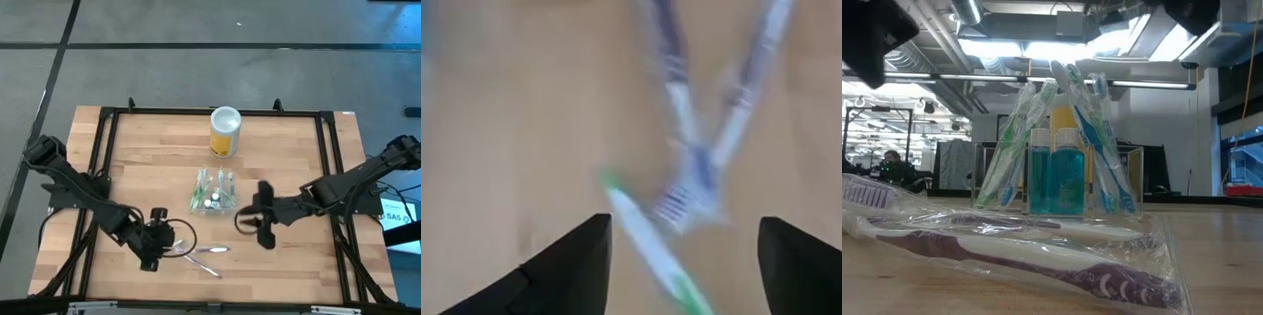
distance camera the green toothbrush at column 672, row 278
Report lengths in cm. No need to be exact. -> ~21 cm
Give me the range from the camera to the spot at pixel column 604, row 174. Report lengths in cm. No need to be exact. -> ~22 cm
Could you estimate how far the spot at pixel column 834, row 102 is from the camera (cm)? No need to be exact. -> ~22 cm
Looking at this photo, what's the depth of the spot at pixel column 464, row 41 (cm)? No need to be exact. -> ~24 cm
